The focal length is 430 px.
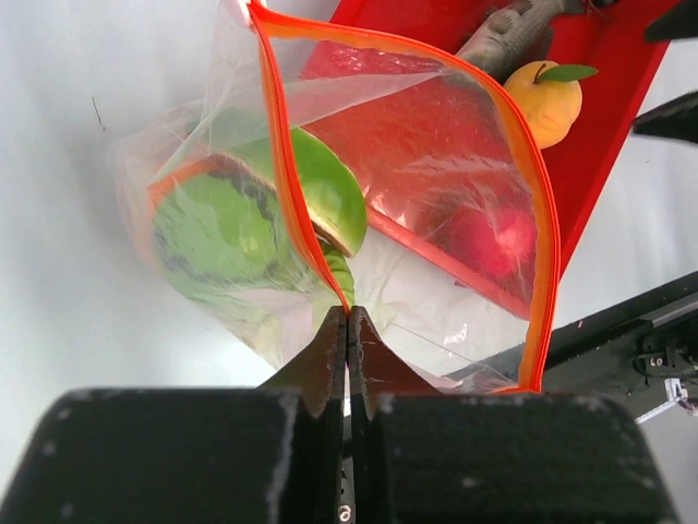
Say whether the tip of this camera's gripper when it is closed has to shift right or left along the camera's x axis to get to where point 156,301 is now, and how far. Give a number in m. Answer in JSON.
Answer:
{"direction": "left", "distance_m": 0.161}

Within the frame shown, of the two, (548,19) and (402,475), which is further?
(548,19)

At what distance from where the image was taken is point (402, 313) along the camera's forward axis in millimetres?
432

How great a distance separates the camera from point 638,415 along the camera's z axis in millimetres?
561

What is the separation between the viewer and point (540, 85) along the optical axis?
38.1 centimetres

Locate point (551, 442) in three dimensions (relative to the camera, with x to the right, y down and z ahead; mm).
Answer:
(15, 14, 32)

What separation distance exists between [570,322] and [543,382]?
0.081m

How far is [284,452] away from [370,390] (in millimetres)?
48

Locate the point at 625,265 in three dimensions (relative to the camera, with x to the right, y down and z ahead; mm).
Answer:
(346, 1, 536)

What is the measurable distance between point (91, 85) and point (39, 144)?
5.8 cm

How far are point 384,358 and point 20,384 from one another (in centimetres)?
35.1

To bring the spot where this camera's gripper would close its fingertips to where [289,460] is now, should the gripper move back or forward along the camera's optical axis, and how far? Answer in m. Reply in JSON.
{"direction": "back", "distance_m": 0.115}

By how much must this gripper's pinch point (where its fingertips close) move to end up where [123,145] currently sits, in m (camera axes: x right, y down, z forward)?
(-0.178, -0.112, 0.183)

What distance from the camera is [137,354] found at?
13.75 inches

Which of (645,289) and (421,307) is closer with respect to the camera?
(421,307)

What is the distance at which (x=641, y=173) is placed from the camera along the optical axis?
531mm

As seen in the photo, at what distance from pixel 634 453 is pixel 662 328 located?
0.657 m

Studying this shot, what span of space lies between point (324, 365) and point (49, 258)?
0.321 m

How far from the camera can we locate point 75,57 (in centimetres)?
31.8

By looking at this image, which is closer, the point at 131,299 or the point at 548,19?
the point at 131,299

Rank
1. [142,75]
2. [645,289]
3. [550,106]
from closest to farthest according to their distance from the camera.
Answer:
[142,75] < [550,106] < [645,289]

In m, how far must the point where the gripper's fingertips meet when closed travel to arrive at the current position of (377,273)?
0.268

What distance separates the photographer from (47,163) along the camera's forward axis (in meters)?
0.317

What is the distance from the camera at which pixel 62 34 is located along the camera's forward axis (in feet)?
1.029

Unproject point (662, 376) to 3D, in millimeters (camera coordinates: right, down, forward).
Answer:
(412, 147, 561)

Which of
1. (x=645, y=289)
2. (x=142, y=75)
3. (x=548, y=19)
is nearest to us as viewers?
(x=142, y=75)

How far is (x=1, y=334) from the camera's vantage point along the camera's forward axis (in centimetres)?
31.5
